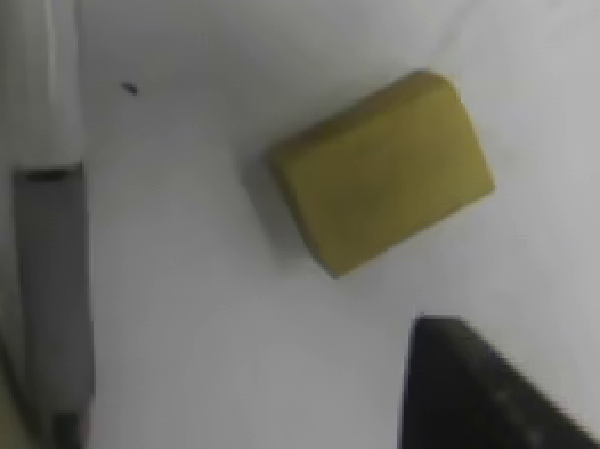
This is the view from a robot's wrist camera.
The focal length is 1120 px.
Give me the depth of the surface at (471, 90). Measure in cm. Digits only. 19.9
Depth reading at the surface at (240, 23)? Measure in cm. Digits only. 18.1
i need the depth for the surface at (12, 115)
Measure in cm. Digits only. 17.2
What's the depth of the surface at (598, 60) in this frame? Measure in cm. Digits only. 20.6
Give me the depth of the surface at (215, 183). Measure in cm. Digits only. 18.9
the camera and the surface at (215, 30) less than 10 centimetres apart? No
